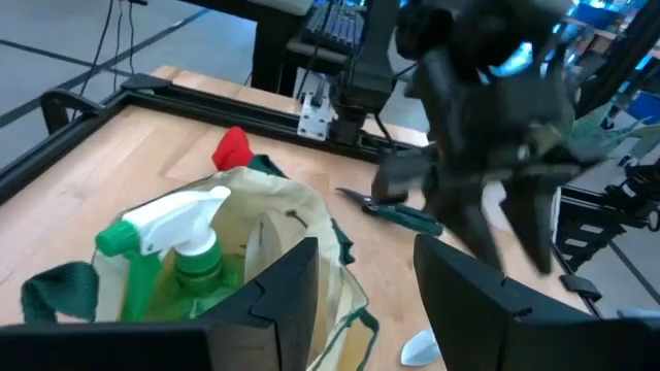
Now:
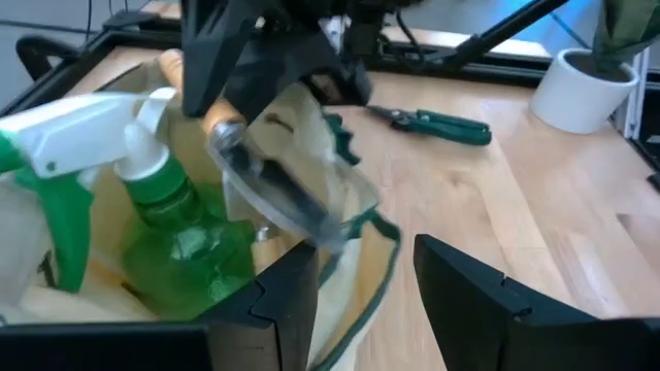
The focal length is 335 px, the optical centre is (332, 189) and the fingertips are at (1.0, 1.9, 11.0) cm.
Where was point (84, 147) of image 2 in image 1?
[170, 234]
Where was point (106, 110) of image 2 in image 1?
[189, 208]
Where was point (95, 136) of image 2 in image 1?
[178, 226]
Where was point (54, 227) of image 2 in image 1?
[130, 289]
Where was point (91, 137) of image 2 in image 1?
[176, 226]
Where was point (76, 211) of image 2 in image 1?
[149, 278]
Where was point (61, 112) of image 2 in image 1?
[166, 211]
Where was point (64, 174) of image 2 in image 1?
[154, 252]
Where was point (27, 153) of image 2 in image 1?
[141, 239]
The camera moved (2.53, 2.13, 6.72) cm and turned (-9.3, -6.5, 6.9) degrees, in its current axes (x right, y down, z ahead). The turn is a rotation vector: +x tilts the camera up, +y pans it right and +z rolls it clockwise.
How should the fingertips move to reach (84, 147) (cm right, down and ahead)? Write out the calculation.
Same point in image 1: (170, 234)
Lens distortion: small
With the camera's turn undone = (170, 234) rotated by (9.3, 6.5, -6.9) degrees = (219, 194)
Parallax in x = 219 - 84 = 135 px
Pixels from centre = 219 - 332 = -113 px
Depth = (focal length * move right - pixels from centre * move ahead) / parallax = (335 * 2.53 - (-113) * 6.72) / 135 = (847.55 - (-759.36)) / 135 = 1606.91 / 135 = 11.9 cm
Right of the camera: about -9.0 cm
Down from the camera: about -1.5 cm
From the fingertips = (right, down, depth) - fingertips = (-9.0, -1.5, 11.9) - (1.0, 1.9, 11.0) = (-10.0, -3.4, 0.9) cm
Would the fingertips close on that exact spot? no
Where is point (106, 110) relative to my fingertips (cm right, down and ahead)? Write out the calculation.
Same point in image 1: (189, 208)
Lens distortion: small
With the camera's turn undone = (189, 208) rotated by (9.3, 6.5, -6.9) degrees = (232, 168)
Parallax in x = 232 - 106 = 126 px
Pixels from centre = 232 - 332 = -100 px
Depth = (focal length * move right - pixels from centre * move ahead) / parallax = (335 * 2.53 - (-100) * 6.72) / 126 = (847.55 - (-672)) / 126 = 1519.55 / 126 = 12.1 cm
Right of the camera = (x - centre x) * depth / focal length = (106 - 332) * 12.1 / 335 = -8.2 cm
Down from the camera = (y - centre y) * depth / focal length = (110 - 189) * 12.1 / 335 = -2.9 cm
From the fingertips = (right, down, depth) - fingertips = (-8.2, -2.9, 12.1) - (1.0, 1.9, 11.0) = (-9.2, -4.8, 1.1) cm
Would the fingertips close on that exact spot? no
